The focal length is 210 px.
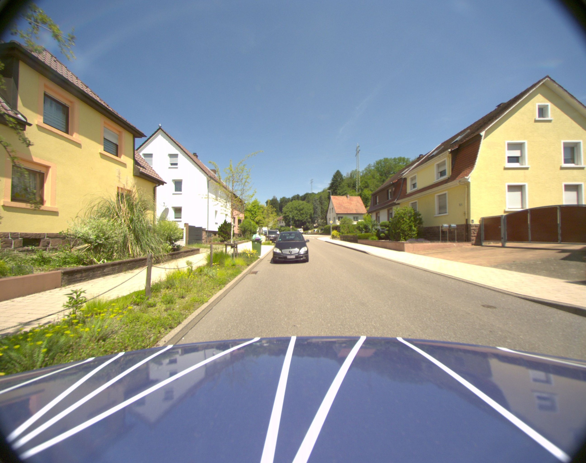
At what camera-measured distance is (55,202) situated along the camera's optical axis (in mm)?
7561

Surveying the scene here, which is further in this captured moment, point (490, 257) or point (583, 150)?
point (583, 150)

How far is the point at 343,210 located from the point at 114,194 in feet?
168

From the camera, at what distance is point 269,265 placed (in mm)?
10490

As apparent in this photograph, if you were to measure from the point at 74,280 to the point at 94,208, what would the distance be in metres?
5.11

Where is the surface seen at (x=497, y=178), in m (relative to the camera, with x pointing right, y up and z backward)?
(12.36, 3.37, -12.53)

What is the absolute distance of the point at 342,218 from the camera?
180ft

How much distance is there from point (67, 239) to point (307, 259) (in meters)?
9.72

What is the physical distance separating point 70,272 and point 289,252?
295 inches

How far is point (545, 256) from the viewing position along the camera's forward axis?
8.30m

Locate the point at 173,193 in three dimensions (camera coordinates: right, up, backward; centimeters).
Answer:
(-1220, 413, -2090)

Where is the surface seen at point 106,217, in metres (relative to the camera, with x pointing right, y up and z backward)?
(-7.18, 0.61, -7.88)

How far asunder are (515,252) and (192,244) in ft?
69.9

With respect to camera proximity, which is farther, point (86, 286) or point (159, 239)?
point (159, 239)

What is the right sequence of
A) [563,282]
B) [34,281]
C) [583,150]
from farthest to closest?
1. [583,150]
2. [563,282]
3. [34,281]

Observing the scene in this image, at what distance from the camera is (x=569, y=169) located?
12440mm

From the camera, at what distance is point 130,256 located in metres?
8.14

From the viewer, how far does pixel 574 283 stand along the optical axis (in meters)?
5.36

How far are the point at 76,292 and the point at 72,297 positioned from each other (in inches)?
17.1

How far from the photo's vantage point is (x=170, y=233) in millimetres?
10742

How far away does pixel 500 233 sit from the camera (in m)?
11.4

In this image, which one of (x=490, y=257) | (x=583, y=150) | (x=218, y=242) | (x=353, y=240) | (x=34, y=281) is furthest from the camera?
(x=353, y=240)

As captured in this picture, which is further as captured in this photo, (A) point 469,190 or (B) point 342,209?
(B) point 342,209
